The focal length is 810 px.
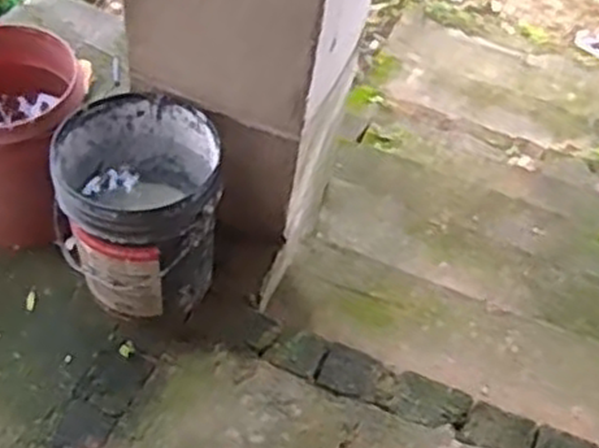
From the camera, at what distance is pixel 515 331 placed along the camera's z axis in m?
1.963

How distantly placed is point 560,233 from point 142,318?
1383 millimetres

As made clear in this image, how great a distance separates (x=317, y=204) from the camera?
223.2cm

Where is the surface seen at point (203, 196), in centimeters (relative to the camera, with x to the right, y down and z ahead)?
(-17.3, -4.7, 146.3)

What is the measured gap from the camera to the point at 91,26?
2.741 metres

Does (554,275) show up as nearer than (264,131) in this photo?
No

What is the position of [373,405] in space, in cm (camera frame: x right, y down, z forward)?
(14.8, 36.5, 162.8)

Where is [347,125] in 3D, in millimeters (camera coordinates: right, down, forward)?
(161, -339, 2976)

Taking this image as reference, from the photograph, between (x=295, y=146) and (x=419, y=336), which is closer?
(x=295, y=146)

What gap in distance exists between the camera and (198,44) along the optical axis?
1482mm

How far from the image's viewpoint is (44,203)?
167.6 centimetres

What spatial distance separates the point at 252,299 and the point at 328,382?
0.257 m

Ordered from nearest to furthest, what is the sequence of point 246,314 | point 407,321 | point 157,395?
point 157,395 → point 246,314 → point 407,321

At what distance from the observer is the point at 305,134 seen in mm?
1610

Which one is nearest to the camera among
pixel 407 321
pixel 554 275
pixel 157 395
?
pixel 157 395

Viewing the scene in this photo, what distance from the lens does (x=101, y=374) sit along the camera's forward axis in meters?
1.591

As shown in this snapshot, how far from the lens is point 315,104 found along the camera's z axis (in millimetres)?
1580

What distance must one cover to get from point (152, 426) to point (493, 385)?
749 millimetres

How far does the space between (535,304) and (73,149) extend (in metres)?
1.225

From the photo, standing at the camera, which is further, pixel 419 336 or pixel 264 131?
pixel 419 336

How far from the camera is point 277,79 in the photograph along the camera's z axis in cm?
147.3

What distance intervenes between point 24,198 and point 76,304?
0.246 metres
